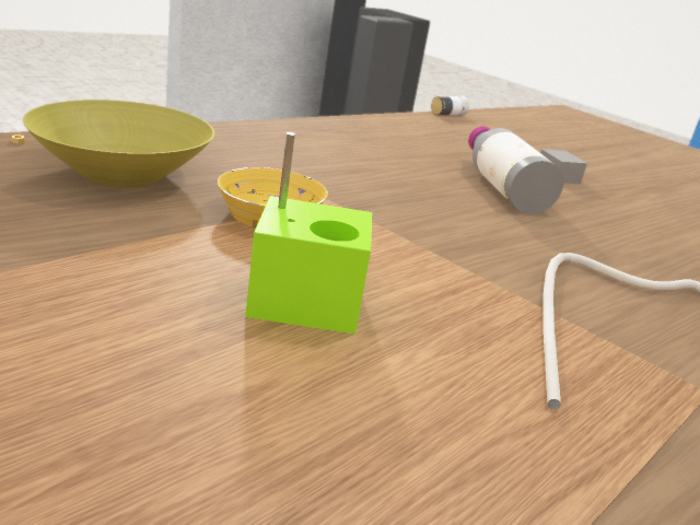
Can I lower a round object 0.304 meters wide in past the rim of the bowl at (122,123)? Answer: no
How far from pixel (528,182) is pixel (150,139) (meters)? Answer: about 0.347 meters
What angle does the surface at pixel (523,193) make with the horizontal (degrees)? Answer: about 90 deg
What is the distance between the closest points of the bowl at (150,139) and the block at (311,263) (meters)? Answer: about 0.125 meters
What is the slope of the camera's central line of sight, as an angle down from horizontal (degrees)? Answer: about 26 deg
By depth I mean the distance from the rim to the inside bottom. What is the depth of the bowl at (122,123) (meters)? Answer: about 0.038 meters
